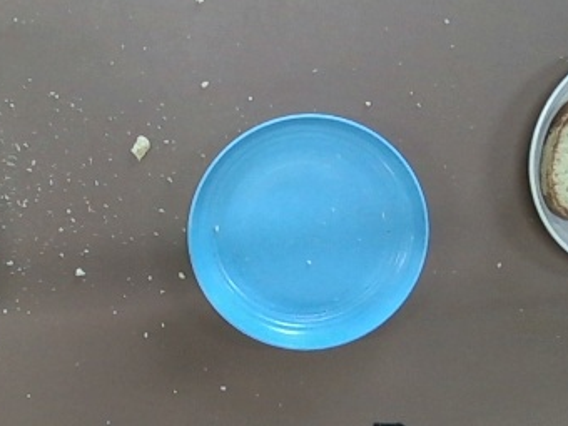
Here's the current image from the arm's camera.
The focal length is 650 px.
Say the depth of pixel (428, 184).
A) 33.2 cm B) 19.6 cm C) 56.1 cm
C)
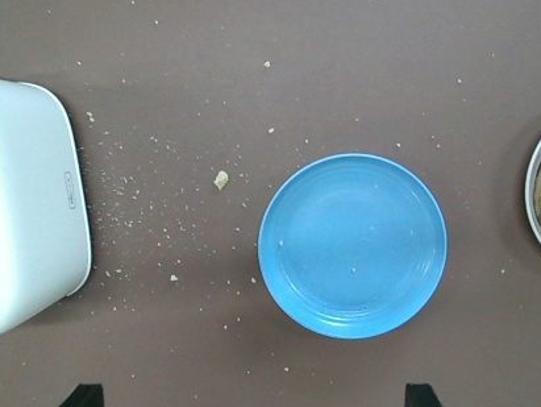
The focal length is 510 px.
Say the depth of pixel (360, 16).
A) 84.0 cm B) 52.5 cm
B)
